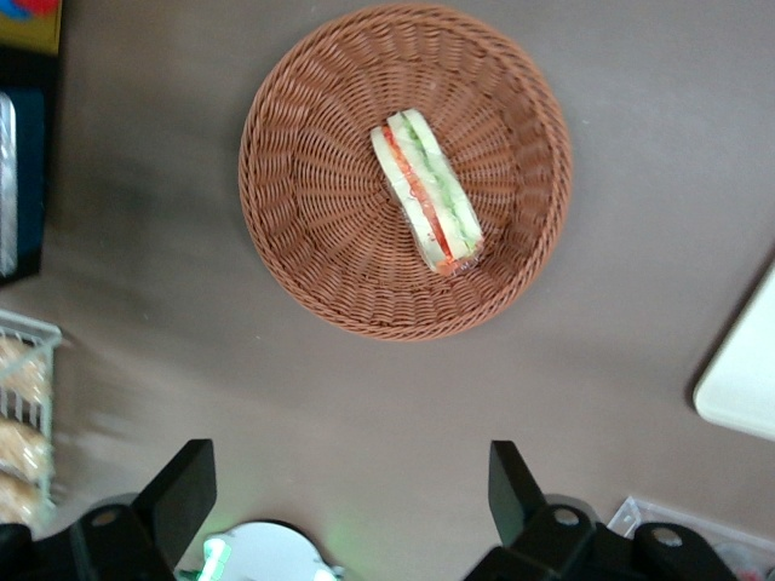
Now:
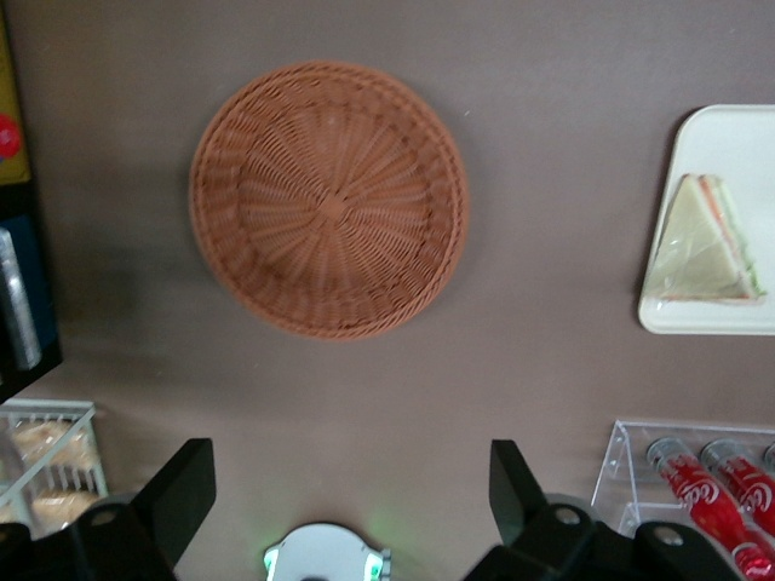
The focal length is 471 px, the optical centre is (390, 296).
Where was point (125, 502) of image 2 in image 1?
on the gripper
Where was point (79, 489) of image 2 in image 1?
[20, 421]
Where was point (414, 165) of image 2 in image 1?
[509, 164]
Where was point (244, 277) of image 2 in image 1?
[277, 237]
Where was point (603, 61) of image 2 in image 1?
[757, 105]
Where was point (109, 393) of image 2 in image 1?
[82, 323]
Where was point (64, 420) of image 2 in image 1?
[24, 341]
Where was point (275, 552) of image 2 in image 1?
[219, 543]
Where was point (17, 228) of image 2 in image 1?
[25, 103]
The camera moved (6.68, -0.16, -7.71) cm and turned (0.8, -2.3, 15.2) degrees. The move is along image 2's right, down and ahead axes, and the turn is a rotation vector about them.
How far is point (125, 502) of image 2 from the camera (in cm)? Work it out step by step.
Same point in image 1: it moves with the camera, so can't triangulate
Depth ~ 11.1 cm
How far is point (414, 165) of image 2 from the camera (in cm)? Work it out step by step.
Same point in image 1: (509, 164)
Lens distortion: small
With the camera's turn undone = (509, 164) rotated by (-0.8, 2.3, -15.2) degrees = (490, 141)
Shift in x = 490 - 414 = 76 px
Pixels from centre = 490 - 390 = 100 px
Depth = (focal length * move right - pixels from centre * move ahead) / shift = (471 * 6.68 - 100 * (-7.71)) / 76 = (3146.28 - (-771)) / 76 = 3917.28 / 76 = 51.5 cm
